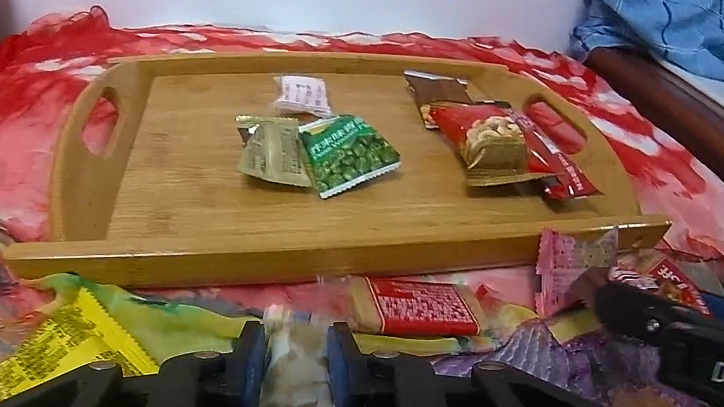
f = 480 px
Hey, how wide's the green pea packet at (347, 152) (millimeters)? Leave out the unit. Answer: 45
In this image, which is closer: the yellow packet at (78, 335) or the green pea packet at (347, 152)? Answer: yellow packet
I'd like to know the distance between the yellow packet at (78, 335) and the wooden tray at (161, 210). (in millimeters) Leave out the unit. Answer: 89
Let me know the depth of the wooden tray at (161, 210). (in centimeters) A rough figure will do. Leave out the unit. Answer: 25
